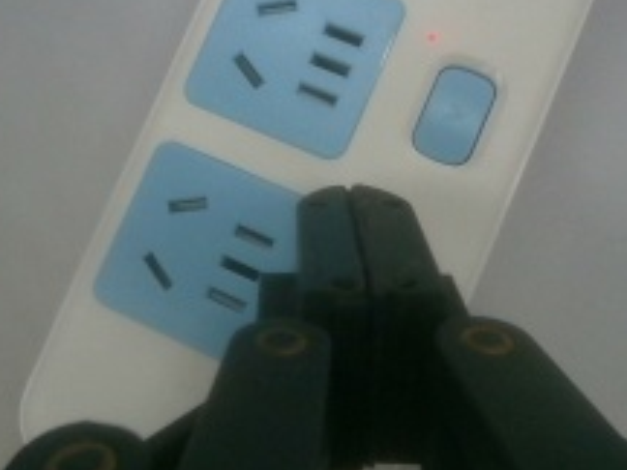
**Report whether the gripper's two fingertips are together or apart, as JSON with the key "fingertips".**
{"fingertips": "together"}

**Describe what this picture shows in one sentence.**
A dark robotic gripper is in front of a white power strip with blue socket panels, a blue switch and a small red light, on a plain grey surface.

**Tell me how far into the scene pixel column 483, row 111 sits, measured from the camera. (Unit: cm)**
It's about 11.6 centimetres away.

